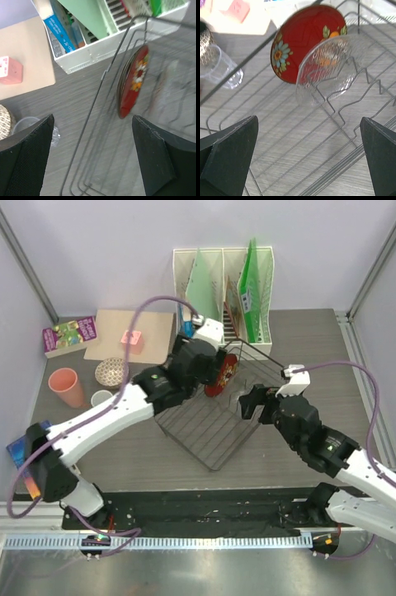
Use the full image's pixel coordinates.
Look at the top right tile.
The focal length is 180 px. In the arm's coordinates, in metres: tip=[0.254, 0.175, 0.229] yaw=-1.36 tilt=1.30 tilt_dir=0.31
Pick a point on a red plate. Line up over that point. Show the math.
Red plate: pixel (296, 39)
Going straight down, the gripper lands at: (349, 153)
Error right in the image ≈ -0.058 m
Error up in the image ≈ 0.180 m
Image right, in the arm's axes = (cos(yaw), sin(yaw)) = (cos(-1.36), sin(-1.36)) = (0.209, -0.978)
Image up, in the arm's axes = (-sin(yaw), cos(yaw)) = (0.978, 0.209)
Move = error right × image right + error up × image up = -0.058 × (0.209, -0.978) + 0.180 × (0.978, 0.209) = (0.164, 0.094) m
New position = tip + move = (0.254, 0.175) + (0.164, 0.094) = (0.418, 0.269) m
Length of the move = √(0.164² + 0.094²) = 0.189 m
Lined up to begin with (within 0.02 m)? 0.189 ≥ 0.02, so no
